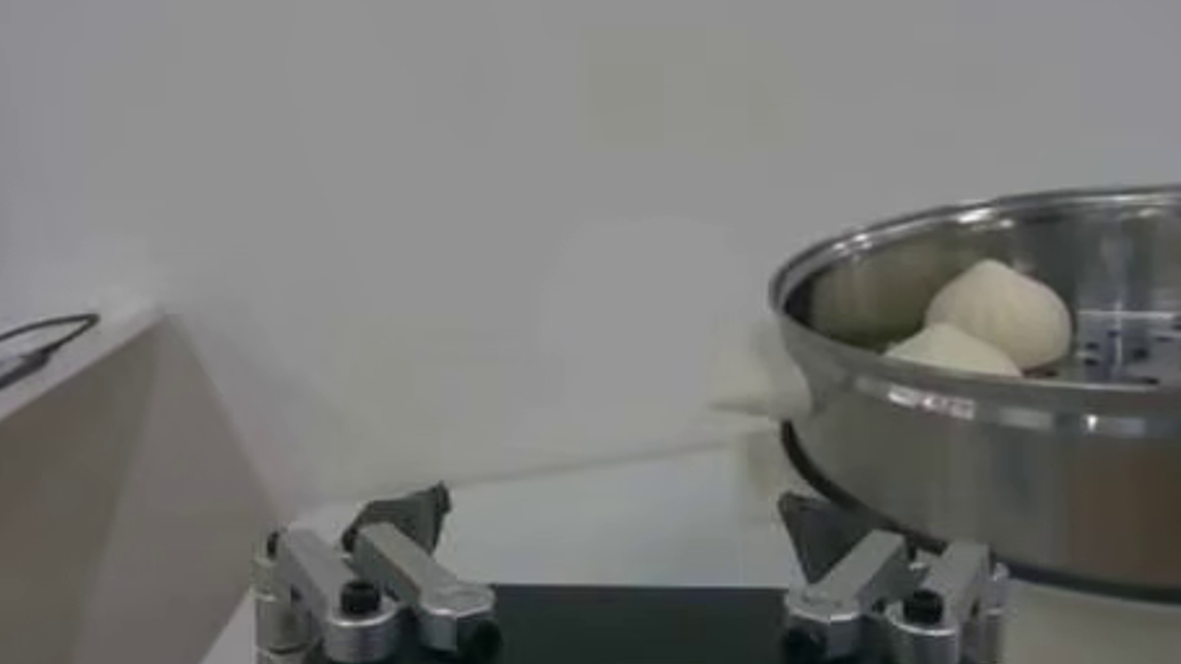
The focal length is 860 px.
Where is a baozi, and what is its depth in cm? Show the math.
Pixel: (992, 302)
Edges: (948, 284), (1070, 343)
Apparent size = sqrt((1070 - 948)**2 + (343 - 284)**2) = 136 px
Physical size ~ 7.3 cm
Depth = focal length * physical size / apparent size = 860 * 7.3 / 136 = 46.2 cm
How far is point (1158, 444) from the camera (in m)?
0.254
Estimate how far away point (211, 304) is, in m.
0.696
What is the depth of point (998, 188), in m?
0.658
